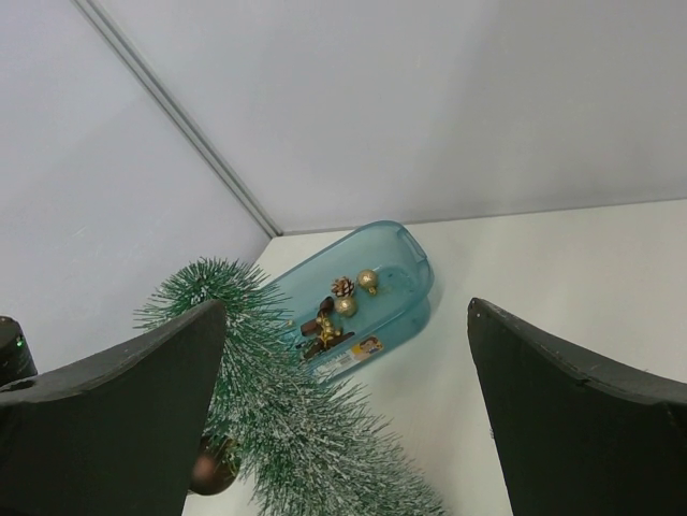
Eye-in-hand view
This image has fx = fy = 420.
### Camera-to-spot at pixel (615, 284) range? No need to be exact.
532 mm

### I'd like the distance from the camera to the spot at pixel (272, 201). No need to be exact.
1046 mm

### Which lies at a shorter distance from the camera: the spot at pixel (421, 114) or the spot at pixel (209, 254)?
the spot at pixel (421, 114)

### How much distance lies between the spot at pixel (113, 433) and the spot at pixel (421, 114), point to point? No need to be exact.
676 mm

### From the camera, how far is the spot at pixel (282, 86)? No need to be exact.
761 mm

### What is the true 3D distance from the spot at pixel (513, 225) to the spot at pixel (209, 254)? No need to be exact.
685 mm

